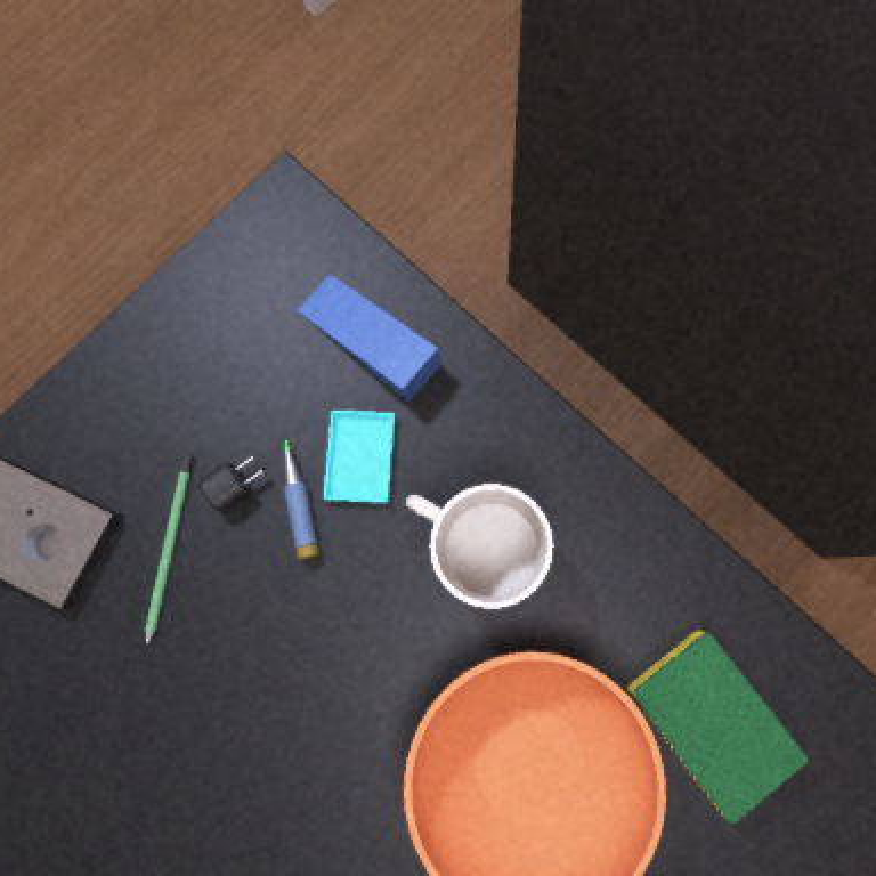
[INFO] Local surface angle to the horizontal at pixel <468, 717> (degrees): 37
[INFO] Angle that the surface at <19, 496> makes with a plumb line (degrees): 90
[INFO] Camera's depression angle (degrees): 78
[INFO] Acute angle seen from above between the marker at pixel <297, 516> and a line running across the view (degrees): 77
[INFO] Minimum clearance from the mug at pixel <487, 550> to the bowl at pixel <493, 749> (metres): 0.03
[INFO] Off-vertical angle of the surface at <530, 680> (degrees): 49
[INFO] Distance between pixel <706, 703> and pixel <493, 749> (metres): 0.15
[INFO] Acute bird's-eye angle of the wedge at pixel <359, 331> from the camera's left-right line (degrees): 40
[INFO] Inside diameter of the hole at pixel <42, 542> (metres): 0.03
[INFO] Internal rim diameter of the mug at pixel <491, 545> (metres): 0.07
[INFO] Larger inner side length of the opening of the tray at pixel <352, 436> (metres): 0.07
